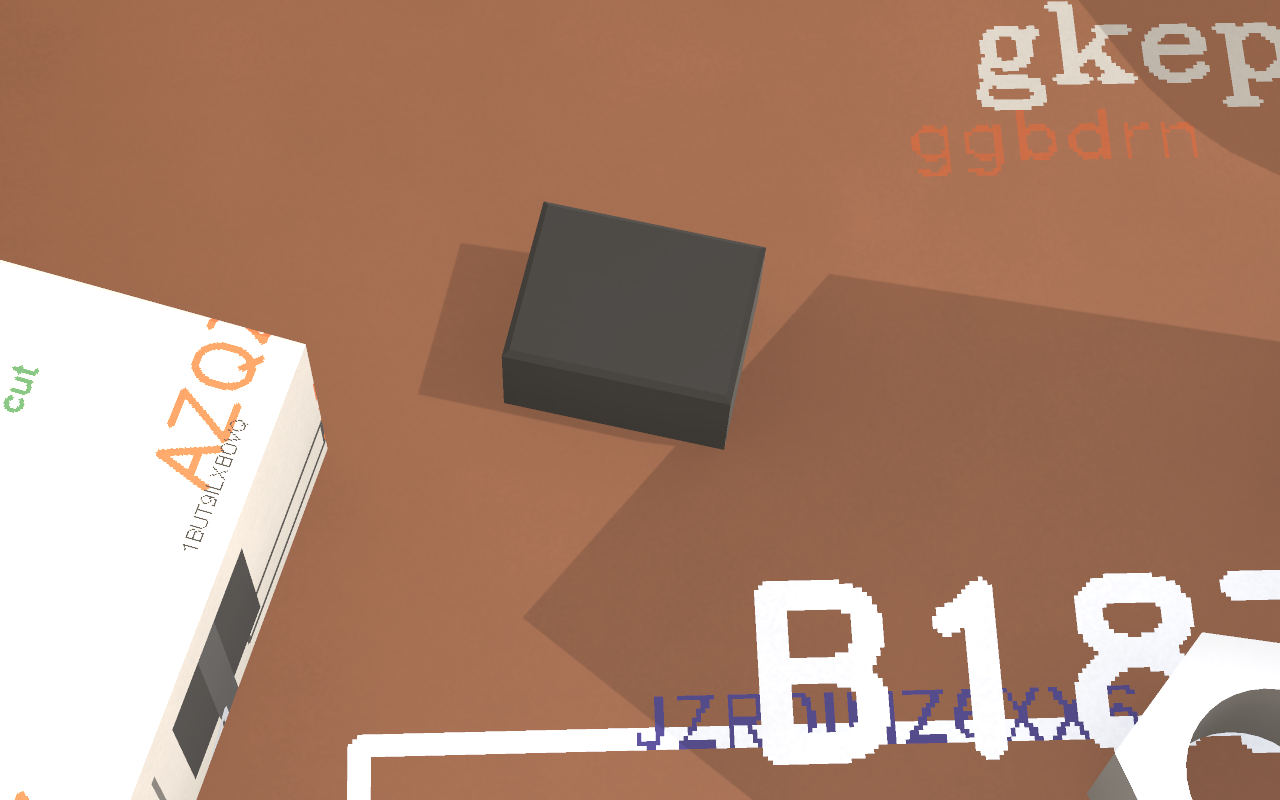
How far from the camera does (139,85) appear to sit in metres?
0.407

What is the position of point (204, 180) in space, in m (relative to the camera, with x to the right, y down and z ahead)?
(-0.069, -0.035, 0.401)

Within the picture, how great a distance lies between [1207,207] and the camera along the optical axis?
0.404m

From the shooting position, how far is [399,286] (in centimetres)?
39.4

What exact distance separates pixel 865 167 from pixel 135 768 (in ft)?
0.510

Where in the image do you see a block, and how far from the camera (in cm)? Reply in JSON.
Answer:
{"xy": [632, 325], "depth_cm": 37.2}

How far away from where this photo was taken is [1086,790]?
1.191ft

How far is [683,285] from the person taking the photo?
1.229ft

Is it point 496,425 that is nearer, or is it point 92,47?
point 496,425

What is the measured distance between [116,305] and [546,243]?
6.6cm

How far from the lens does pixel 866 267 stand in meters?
0.397

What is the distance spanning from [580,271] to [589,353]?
0.014 meters

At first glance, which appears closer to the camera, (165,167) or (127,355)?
(127,355)

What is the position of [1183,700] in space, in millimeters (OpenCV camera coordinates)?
(75, 41, 348)

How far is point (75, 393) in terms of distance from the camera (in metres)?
0.343

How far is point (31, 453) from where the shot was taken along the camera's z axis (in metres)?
0.339

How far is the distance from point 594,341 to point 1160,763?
10.1cm

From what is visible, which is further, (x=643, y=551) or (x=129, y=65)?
(x=129, y=65)
